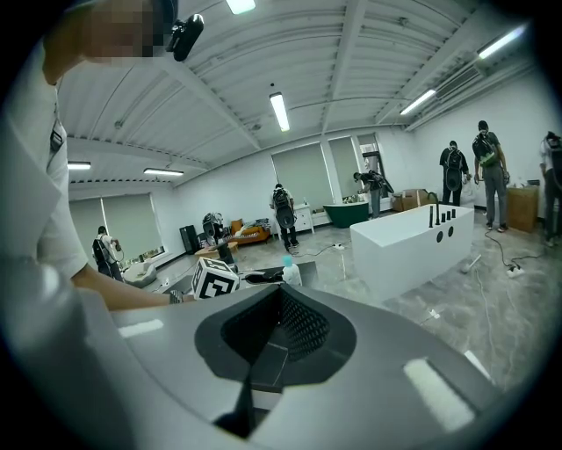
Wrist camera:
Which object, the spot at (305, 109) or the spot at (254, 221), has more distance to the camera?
The spot at (254, 221)

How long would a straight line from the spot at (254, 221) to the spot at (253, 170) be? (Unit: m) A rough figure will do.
About 1.6 metres

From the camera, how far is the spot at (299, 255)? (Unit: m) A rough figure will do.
About 2.5 metres

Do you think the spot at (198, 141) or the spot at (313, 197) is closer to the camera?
The spot at (198, 141)

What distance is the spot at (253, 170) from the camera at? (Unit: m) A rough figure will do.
About 4.0 metres

